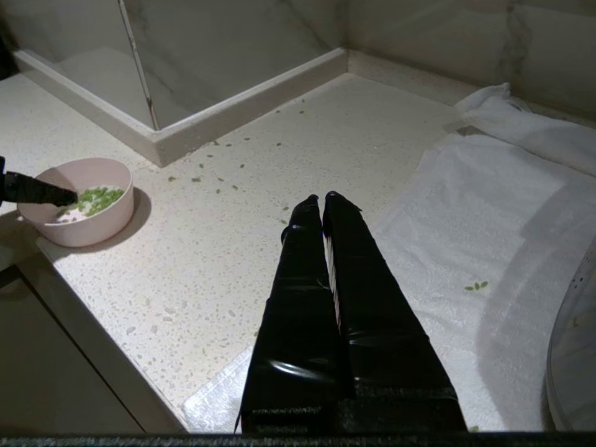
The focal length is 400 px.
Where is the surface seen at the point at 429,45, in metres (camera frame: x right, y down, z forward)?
(0.208, -0.286, 0.651)

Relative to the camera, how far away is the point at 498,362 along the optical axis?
326 millimetres

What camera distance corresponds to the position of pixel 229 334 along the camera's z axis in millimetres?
353

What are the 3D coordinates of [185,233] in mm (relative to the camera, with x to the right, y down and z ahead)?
(-126, 11, 448)

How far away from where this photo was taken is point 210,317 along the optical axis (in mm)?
367

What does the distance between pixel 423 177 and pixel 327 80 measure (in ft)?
1.05

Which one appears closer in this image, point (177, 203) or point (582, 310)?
point (582, 310)

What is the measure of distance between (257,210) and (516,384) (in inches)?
11.97

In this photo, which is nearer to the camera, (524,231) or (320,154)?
(524,231)

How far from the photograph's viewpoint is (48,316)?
55.6 cm

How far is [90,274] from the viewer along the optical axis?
407mm

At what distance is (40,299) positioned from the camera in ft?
1.75

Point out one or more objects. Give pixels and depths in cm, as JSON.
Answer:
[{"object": "bowl", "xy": [100, 224], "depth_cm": 41.6}, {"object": "white towel", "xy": [485, 230], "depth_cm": 43.6}]

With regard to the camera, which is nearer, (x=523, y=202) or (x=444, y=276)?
(x=444, y=276)

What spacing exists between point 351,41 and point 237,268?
0.53m

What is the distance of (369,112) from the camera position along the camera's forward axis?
64.5 centimetres

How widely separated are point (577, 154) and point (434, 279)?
268mm

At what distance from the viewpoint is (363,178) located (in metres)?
0.52
